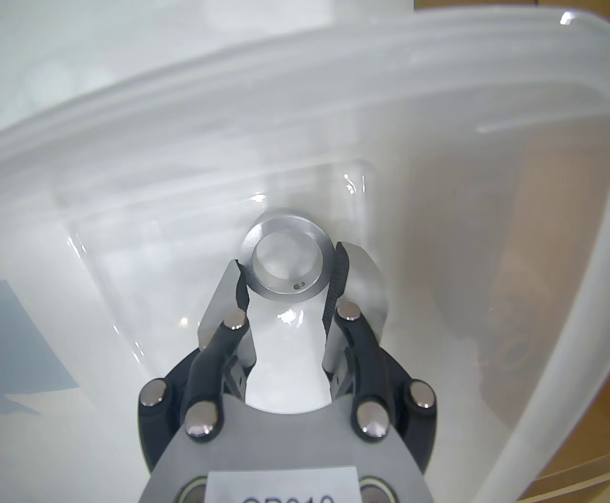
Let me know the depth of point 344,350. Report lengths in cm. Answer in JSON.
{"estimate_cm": 8.0}
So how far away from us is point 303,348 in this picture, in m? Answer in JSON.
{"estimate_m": 0.164}
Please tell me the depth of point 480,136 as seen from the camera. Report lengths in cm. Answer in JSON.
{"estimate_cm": 11.3}
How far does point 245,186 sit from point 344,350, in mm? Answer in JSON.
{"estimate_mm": 89}
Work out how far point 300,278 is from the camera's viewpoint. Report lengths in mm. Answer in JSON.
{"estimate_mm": 132}
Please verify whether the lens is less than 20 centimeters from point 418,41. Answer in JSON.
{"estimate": true}
